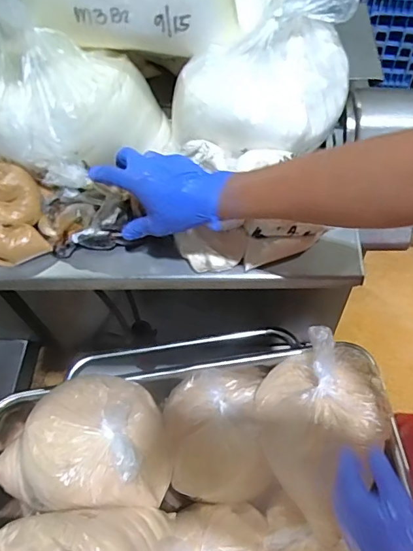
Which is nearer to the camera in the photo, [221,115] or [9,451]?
[221,115]

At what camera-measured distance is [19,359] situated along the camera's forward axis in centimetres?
150.9

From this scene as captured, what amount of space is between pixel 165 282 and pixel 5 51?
32.8 centimetres

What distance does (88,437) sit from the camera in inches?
28.07

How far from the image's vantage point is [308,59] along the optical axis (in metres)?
0.626

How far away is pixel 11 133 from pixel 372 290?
136.6 centimetres

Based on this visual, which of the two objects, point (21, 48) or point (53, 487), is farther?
point (53, 487)

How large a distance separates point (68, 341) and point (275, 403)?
0.777 meters

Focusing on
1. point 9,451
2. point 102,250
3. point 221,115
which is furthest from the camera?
point 9,451

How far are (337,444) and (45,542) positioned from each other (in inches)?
16.50

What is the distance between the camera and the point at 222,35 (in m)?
0.642

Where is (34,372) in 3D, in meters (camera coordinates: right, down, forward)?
(-0.574, 0.333, 1.621)

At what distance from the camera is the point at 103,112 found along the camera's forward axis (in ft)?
1.988

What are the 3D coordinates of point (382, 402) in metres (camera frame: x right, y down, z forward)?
(0.289, 0.209, 0.720)

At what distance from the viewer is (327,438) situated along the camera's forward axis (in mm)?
686

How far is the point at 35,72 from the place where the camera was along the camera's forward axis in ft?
1.944

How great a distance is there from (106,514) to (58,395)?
19.7 cm

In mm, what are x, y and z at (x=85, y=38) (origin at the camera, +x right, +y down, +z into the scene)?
(-150, -300, 640)

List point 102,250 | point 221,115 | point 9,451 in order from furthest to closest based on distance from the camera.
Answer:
point 9,451 → point 102,250 → point 221,115

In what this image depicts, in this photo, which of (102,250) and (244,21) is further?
(244,21)

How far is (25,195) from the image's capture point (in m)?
0.633

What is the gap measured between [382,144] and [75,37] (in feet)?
1.477

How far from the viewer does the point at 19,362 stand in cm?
150.8
